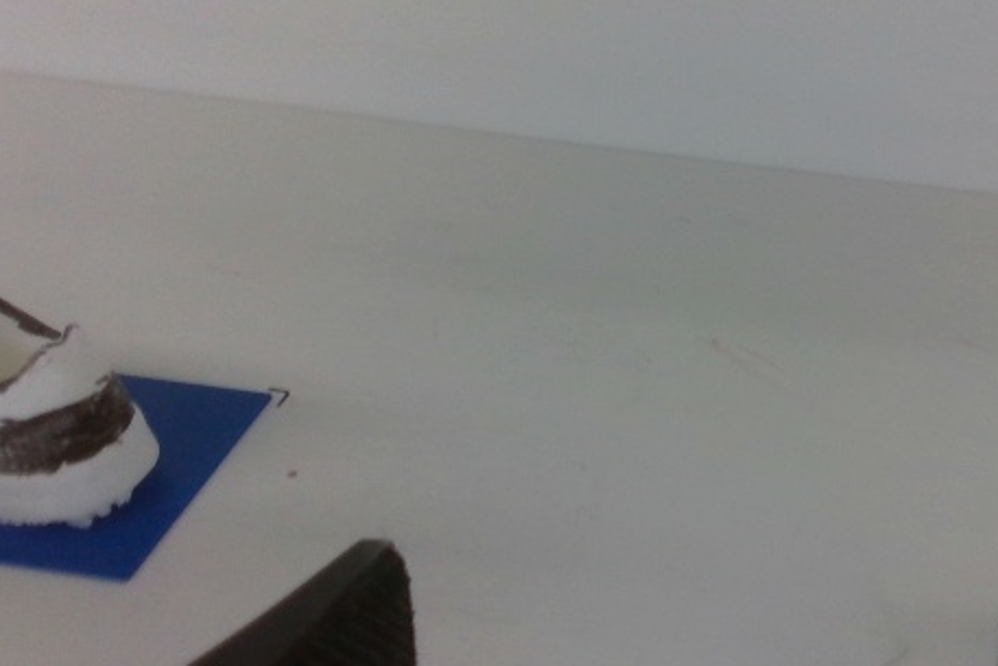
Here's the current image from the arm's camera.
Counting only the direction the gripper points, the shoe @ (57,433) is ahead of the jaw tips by 0.178 metres.
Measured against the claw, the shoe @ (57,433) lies left.
